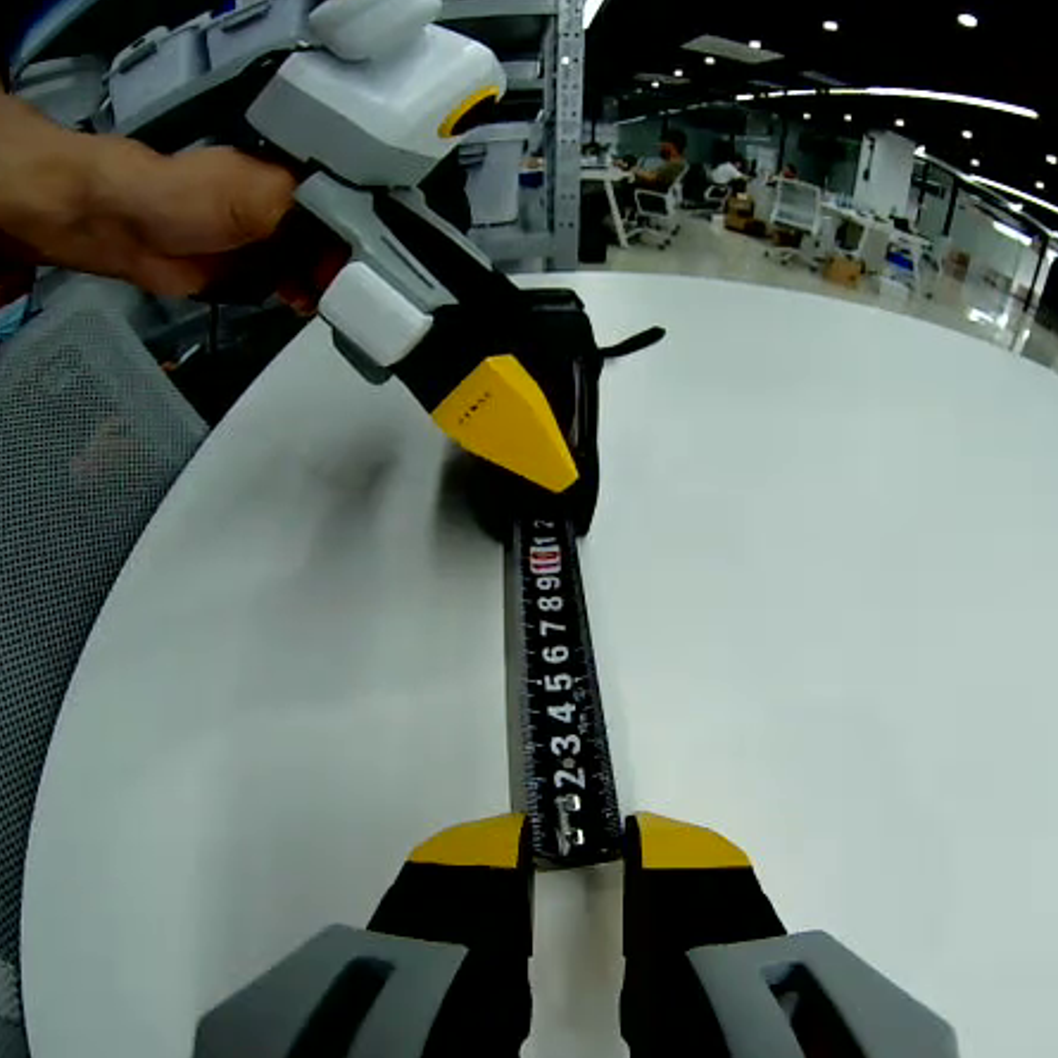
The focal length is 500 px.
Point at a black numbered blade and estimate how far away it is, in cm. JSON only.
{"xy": [571, 811], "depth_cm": 11.2}
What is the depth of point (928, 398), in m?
0.335
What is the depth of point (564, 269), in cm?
91.2
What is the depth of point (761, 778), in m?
0.139
